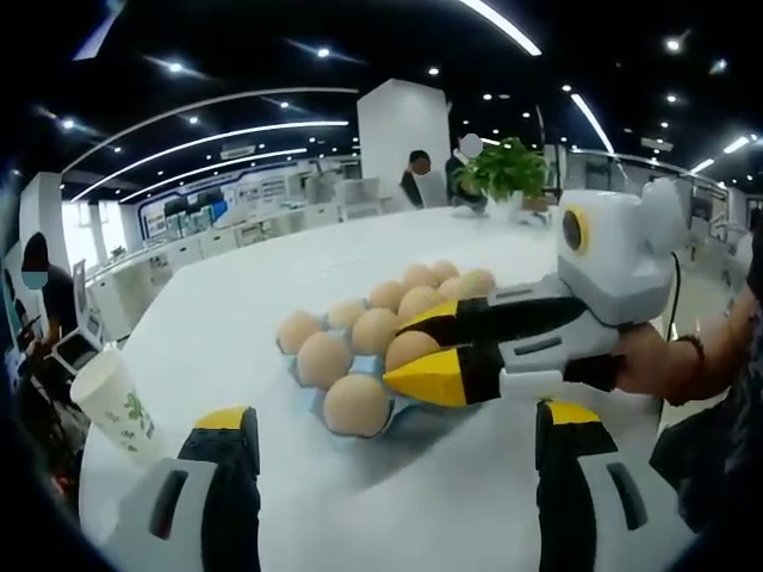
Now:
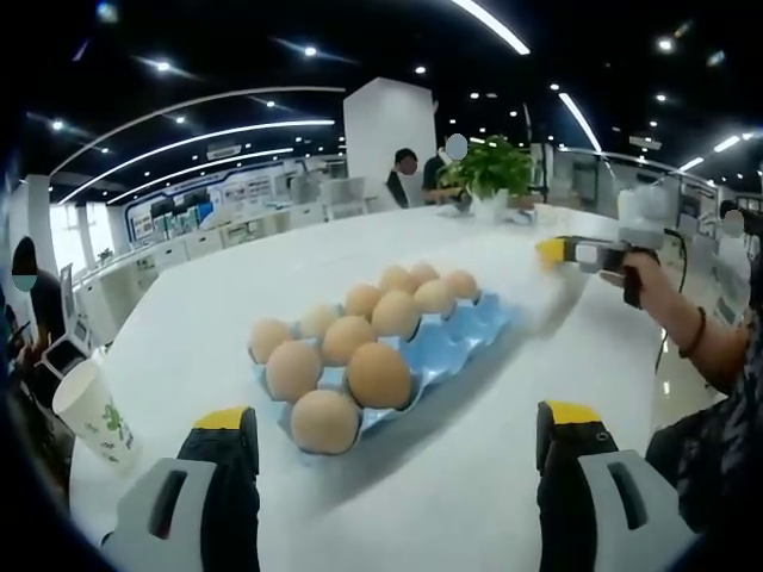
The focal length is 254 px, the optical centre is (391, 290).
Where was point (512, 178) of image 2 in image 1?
[526, 180]
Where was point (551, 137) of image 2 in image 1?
[564, 139]
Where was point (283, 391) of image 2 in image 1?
[314, 378]
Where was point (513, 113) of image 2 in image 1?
[526, 115]
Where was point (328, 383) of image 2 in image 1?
[359, 370]
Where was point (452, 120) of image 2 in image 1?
[465, 121]
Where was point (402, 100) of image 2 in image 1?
[415, 101]
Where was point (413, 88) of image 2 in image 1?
[426, 89]
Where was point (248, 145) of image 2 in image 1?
[262, 146]
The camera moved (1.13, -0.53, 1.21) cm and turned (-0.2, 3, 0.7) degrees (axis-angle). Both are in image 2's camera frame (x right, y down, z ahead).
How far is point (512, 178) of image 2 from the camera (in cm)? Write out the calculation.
In image 1: (526, 180)
Lens distortion: too large to triangulate
Depth: about 78.4 cm
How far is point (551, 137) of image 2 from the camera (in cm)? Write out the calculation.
In image 1: (564, 139)
Lens distortion: too large to triangulate
Depth: about 375.6 cm
